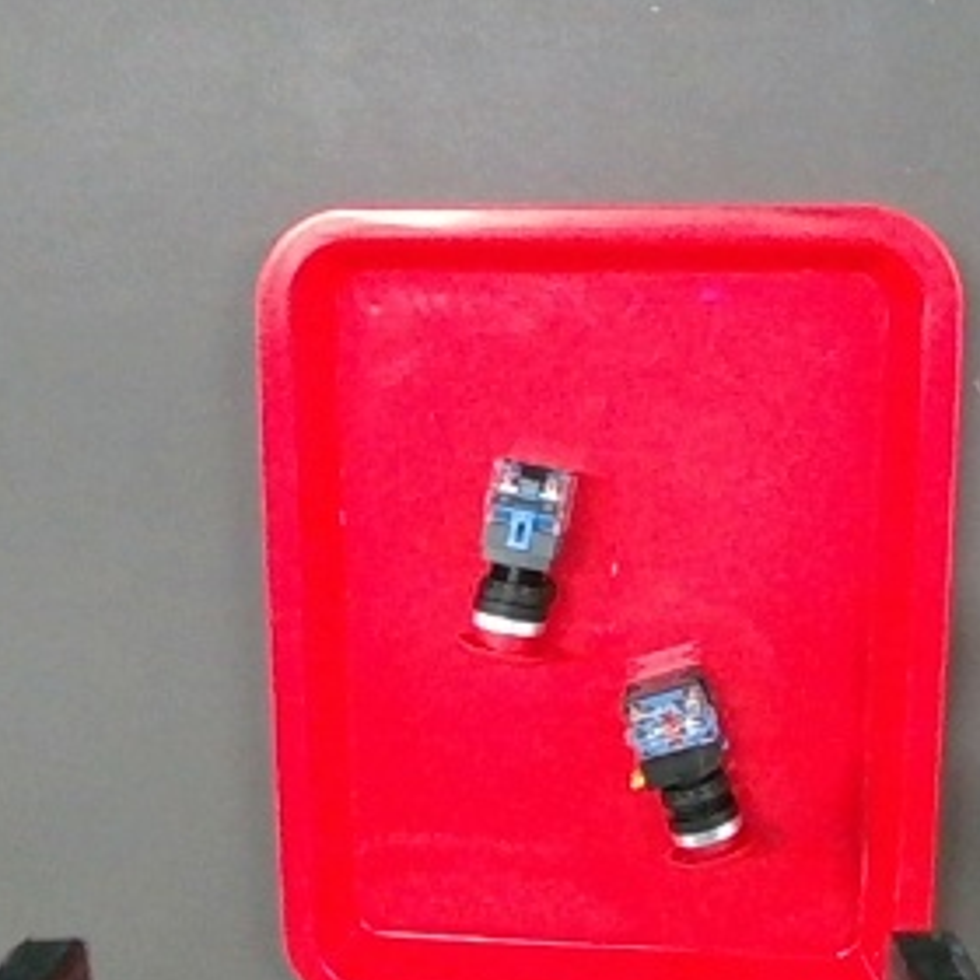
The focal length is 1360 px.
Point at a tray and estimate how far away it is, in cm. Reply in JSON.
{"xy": [736, 372], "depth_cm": 53.5}
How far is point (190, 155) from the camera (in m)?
0.54
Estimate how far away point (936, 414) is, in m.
0.51
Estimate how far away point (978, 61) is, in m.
0.51
